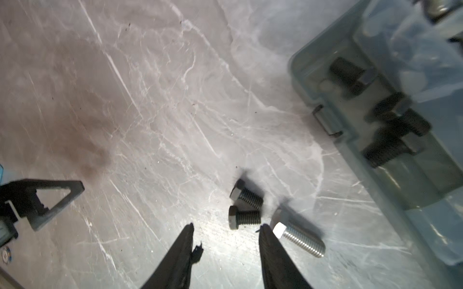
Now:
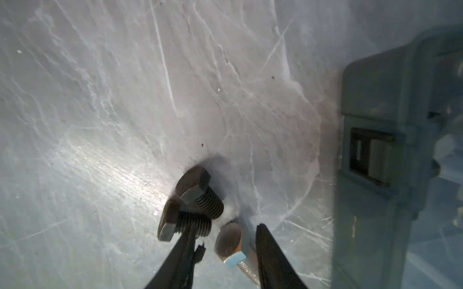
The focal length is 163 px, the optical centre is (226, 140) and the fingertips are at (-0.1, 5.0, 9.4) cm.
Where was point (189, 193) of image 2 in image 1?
[233, 194]
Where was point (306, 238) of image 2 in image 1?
[349, 207]
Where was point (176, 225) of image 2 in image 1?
[236, 217]
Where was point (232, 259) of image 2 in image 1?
[277, 231]
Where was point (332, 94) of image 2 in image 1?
[297, 98]
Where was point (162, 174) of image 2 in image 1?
[223, 193]
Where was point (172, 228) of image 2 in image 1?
[234, 219]
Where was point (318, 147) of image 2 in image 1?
[309, 133]
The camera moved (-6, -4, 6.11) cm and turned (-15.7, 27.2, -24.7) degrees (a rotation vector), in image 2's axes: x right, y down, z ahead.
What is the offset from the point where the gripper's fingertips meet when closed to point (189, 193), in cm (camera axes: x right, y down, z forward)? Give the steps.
In image 1: (233, 194)
Lens distortion: small
With the camera's turn undone = (233, 194) rotated by (15.7, -27.2, 24.7) degrees = (138, 132)
Parallax in y = 132 − 193 = -61 px
Pixels from centre = 132 − 140 = -8 px
Depth = (focal length × move down − pixels from centre × move ahead) ÷ parallax = (163 × (-4) − (-8) × 6.11) ÷ (-61) = (-652 − (-48.88)) ÷ (-61) = -603.12 ÷ (-61) = 9.9 cm
Right of the camera ≈ -2.2 cm
Down from the camera ≈ 3.0 cm
From the fingertips = (right, down, depth) − fingertips = (-2.2, 3.0, 9.9) − (-0.1, 5.0, 9.4) = (-2.1, -2.0, 0.5) cm
Is that point where the fingertips would close? maybe
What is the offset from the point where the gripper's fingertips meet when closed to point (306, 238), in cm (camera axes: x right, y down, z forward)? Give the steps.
In image 1: (349, 207)
Lens distortion: small
With the camera's turn undone = (349, 207) rotated by (15.7, -27.2, 24.7) degrees = (231, 173)
Parallax in x = 231 − 306 = -75 px
Pixels from centre = 231 − 226 = 5 px
Depth = (focal length × move right − pixels from centre × move ahead) ÷ parallax = (163 × (-6) − 5 × 6.11) ÷ (-75) = (-978 − 30.55) ÷ (-75) = -1008.55 ÷ (-75) = 13.4 cm
Right of the camera ≈ 6.7 cm
Down from the camera ≈ 7.6 cm
From the fingertips = (right, down, depth) − fingertips = (6.7, 7.6, 13.4) − (-0.1, 5.0, 9.4) = (6.8, 2.6, 4.0) cm
Is that point where the fingertips would close? no
